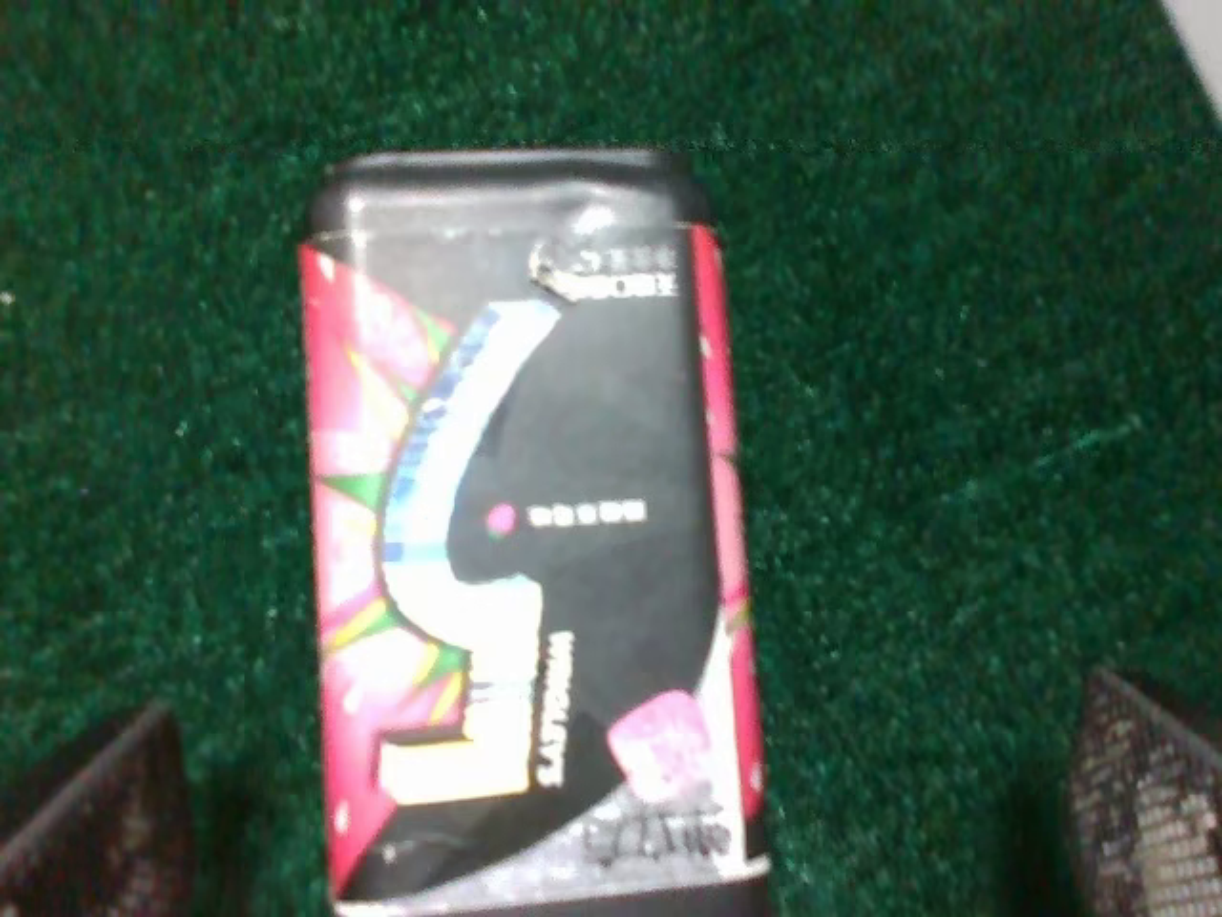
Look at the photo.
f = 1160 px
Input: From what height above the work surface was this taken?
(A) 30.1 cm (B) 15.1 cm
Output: B
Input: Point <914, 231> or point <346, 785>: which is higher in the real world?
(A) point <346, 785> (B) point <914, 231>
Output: A
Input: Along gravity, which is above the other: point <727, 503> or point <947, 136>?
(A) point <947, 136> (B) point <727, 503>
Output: B
